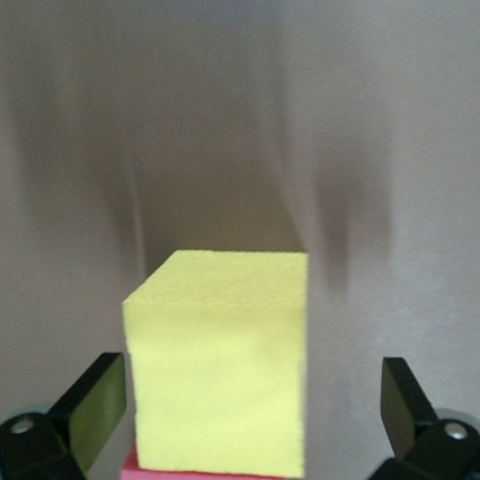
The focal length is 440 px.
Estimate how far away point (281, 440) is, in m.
0.143
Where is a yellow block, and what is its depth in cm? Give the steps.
Pixel: (219, 372)
Edges: (131, 364), (306, 367)
Span in the image = sqrt((306 - 131)**2 + (367 - 364)**2) = 175 px
Physical span ~ 5.6 cm
Distance from the camera = focal length * physical span / span in the image = 440 * 5.6 / 175 = 14.1 cm
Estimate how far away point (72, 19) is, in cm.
18.0
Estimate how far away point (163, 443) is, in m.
0.145
